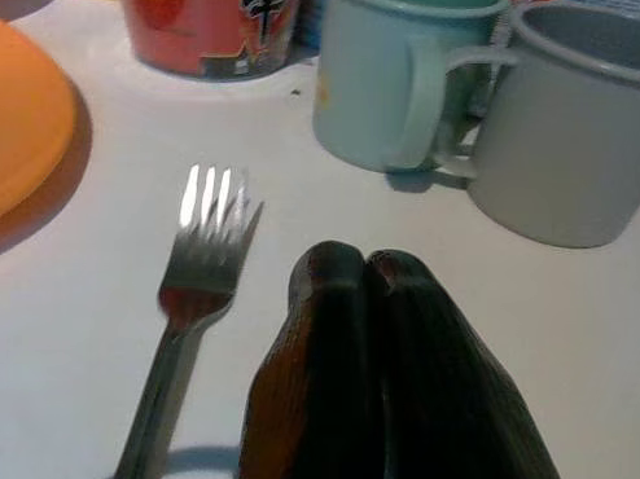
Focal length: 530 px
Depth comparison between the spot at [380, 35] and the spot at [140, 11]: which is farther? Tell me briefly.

the spot at [140, 11]

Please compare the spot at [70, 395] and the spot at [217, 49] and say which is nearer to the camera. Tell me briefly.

The spot at [70, 395] is closest.

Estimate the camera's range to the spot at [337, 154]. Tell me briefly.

Close to 0.266 metres.

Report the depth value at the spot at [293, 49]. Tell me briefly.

The depth is 0.363 metres.

